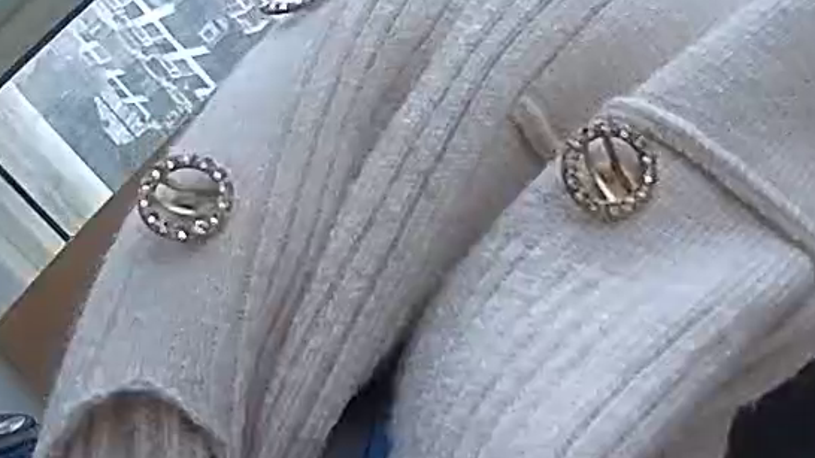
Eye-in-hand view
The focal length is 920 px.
Let's figure out how wide the gold button at pixel (608,161) is. Measure in m. Leave out the unit.
Answer:
0.011
depth of the gold button at pixel (608,161)
Measure in m. Leave out the unit.
Answer:
0.105
